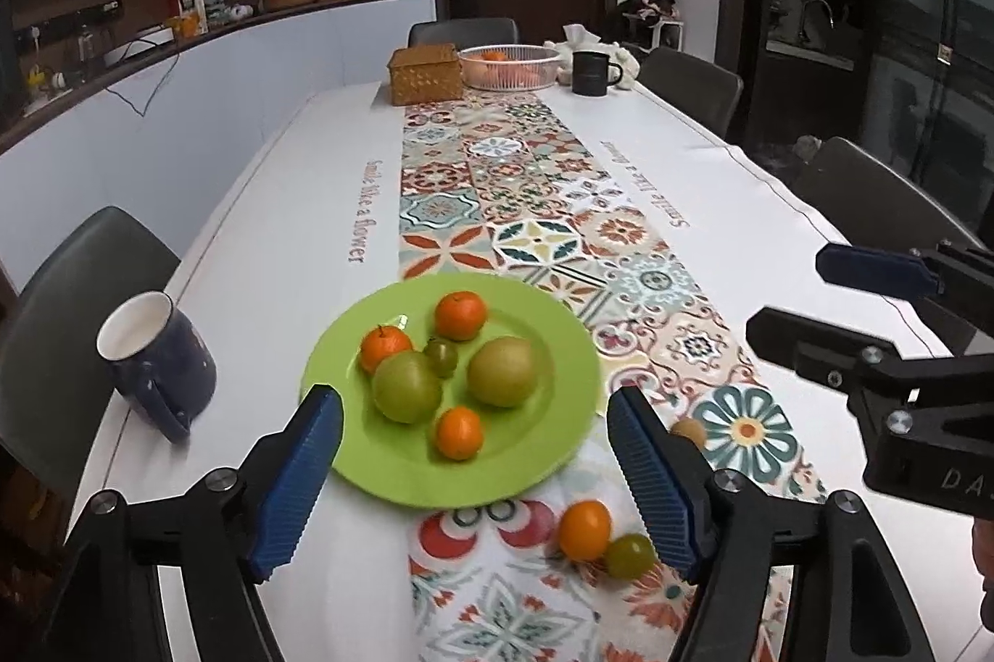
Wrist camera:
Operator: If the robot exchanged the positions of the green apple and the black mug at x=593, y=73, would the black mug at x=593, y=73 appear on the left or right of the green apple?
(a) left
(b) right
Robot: (a) left
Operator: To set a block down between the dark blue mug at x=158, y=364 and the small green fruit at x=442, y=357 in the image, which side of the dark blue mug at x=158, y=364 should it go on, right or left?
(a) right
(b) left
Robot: (a) right
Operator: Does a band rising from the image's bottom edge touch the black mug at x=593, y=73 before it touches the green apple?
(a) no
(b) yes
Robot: (a) no
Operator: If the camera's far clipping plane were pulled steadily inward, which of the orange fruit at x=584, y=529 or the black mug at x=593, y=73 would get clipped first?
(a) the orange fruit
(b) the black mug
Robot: (b) the black mug
